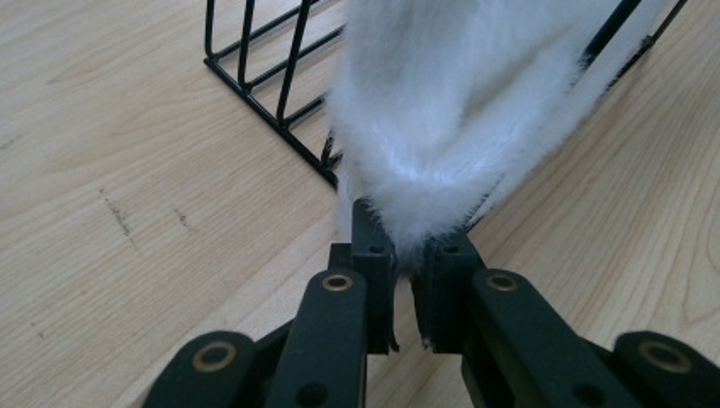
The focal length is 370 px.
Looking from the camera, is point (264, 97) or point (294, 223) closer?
point (294, 223)

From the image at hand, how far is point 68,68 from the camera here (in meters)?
0.20

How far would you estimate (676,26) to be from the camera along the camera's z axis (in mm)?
213

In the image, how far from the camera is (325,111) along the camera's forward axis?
0.600 ft

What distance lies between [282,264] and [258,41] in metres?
0.13

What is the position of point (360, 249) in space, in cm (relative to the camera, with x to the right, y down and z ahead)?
(0.0, 1.0, 8.1)

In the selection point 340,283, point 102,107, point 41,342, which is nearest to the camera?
point 340,283

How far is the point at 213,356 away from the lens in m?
0.06

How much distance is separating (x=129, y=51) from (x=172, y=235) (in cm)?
12.0

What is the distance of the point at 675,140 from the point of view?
0.18m

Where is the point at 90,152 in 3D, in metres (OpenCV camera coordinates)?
(-0.126, -0.024, 0.171)

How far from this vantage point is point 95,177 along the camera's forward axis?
165 mm

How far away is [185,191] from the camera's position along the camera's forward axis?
0.16 meters

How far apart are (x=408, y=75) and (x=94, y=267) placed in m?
0.14

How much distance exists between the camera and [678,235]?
0.15 meters

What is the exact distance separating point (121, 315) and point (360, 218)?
107 mm

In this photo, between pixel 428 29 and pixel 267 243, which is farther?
pixel 267 243

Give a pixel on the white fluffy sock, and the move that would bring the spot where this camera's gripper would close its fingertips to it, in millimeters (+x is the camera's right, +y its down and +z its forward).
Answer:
(450,111), offset (12, -29, -22)
